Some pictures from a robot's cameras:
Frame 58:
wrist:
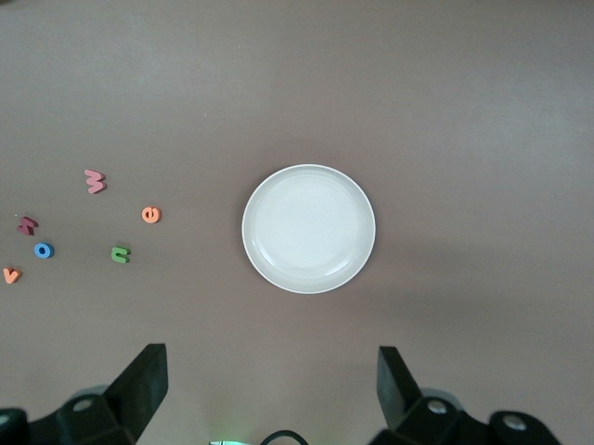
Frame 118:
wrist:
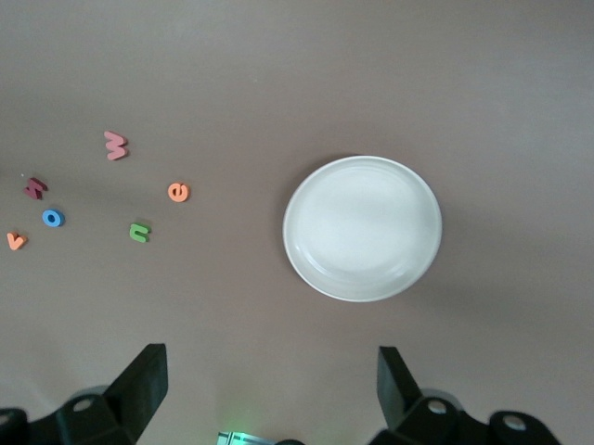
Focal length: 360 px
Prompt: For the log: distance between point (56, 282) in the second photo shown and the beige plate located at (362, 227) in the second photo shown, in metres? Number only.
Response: 0.462

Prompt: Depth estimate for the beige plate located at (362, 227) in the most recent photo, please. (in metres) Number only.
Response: 0.476

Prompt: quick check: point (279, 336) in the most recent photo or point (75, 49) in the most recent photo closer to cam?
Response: point (75, 49) in the most recent photo

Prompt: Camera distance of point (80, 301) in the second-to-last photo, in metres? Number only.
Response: 0.593

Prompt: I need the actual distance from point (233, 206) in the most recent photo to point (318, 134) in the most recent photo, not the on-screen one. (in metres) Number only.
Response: 0.147

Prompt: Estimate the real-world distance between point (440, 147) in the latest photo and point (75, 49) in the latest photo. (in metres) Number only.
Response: 0.457

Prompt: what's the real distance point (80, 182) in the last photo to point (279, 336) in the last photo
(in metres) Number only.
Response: 0.357

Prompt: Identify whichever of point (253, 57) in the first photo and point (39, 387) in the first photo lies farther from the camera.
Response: point (39, 387) in the first photo

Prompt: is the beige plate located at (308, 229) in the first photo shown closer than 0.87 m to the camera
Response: Yep.

